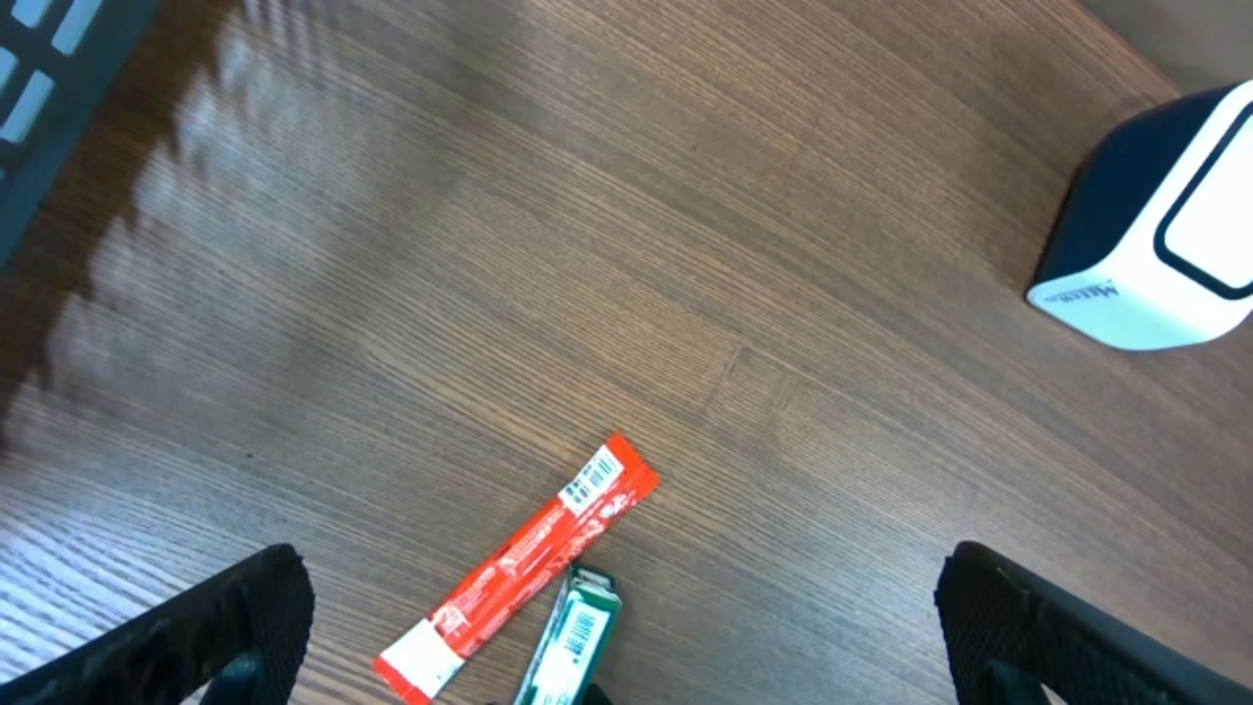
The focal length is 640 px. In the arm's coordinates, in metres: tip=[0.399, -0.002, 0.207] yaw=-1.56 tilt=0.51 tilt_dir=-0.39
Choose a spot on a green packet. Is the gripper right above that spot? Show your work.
Green packet: pixel (590, 604)
Spot straight below the gripper: (528, 427)
Gap right in the image ≈ 0.025 m
Gap up in the image ≈ -0.074 m
Image right, in the arm's axes = (cos(yaw), sin(yaw)) = (cos(-1.56), sin(-1.56)) = (0.011, -1.000)
Image up, in the arm's axes = (-sin(yaw), cos(yaw)) = (1.000, 0.011)
Move = gap right · image right + gap up · image up = 0.025 · (0.011, -1.000) + (-0.074) · (1.000, 0.011) = (-0.074, -0.026) m
Goal = tip + move = (0.399, -0.002) + (-0.074, -0.026) = (0.325, -0.028) m
Length of the move = √((-0.074)² + (-0.026)²) = 0.078 m
Lined up (within 0.02 m)? 0.078 ≥ 0.02, so no
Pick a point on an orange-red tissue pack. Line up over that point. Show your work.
Orange-red tissue pack: pixel (615, 480)
Spot straight below the gripper: (528, 427)
Gap right in the image ≈ 0.043 m
Gap up in the image ≈ -0.025 m
Image right, in the arm's axes = (cos(yaw), sin(yaw)) = (cos(-1.56), sin(-1.56)) = (0.011, -1.000)
Image up, in the arm's axes = (-sin(yaw), cos(yaw)) = (1.000, 0.011)
Move = gap right · image right + gap up · image up = 0.043 · (0.011, -1.000) + (-0.025) · (1.000, 0.011) = (-0.025, -0.043) m
Goal = tip + move = (0.399, -0.002) + (-0.025, -0.043) = (0.374, -0.045) m
Length of the move = √((-0.025)² + (-0.043)²) = 0.050 m
Already lined up (within 0.02 m)? 0.050 ≥ 0.02, so no
